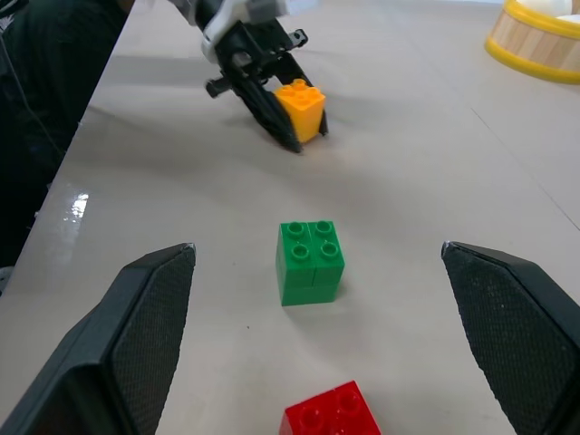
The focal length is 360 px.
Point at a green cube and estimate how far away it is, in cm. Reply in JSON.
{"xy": [310, 261], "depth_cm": 17.2}
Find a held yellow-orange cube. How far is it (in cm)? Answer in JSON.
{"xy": [301, 108], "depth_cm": 27.0}
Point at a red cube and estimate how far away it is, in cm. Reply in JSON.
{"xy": [334, 412], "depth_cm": 12.1}
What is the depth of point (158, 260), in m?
0.081
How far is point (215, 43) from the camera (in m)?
0.264
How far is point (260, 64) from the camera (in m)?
0.267
